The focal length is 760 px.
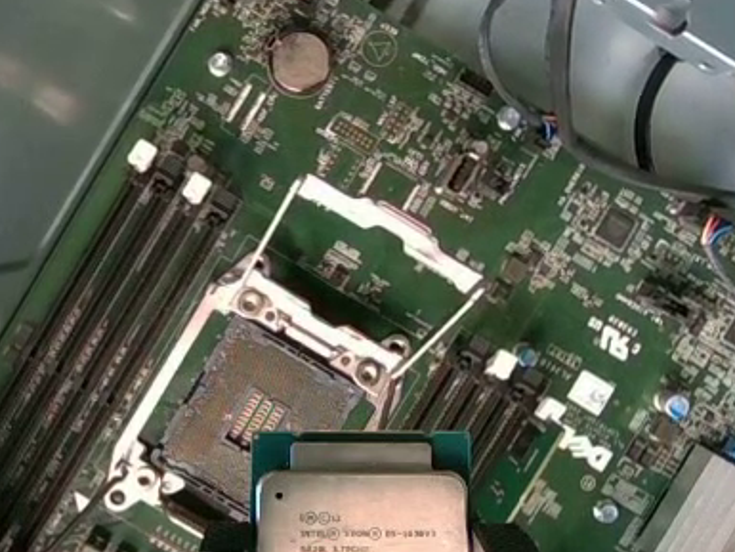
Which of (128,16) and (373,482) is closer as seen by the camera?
(373,482)

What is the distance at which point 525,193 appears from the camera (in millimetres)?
265

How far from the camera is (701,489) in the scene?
0.874ft

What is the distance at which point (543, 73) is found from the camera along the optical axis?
276 mm

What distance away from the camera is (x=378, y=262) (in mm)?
262

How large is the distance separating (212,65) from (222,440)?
0.128 meters

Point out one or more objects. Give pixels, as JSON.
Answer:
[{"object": "cpu cover", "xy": [390, 224]}]

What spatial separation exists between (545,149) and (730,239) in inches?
2.85

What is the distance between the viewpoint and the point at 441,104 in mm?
260

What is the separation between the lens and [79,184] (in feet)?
0.803

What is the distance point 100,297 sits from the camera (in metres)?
0.252

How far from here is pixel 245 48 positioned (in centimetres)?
25.2

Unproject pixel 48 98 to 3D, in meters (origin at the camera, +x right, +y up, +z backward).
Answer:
(-0.080, 0.045, -0.181)

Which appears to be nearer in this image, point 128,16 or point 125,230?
point 128,16

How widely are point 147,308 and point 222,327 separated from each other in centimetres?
2.6

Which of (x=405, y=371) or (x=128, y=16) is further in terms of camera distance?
(x=405, y=371)

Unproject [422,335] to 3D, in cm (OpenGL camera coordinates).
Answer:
(1.9, -2.0, -26.5)

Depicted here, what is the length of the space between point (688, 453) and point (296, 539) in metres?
0.180
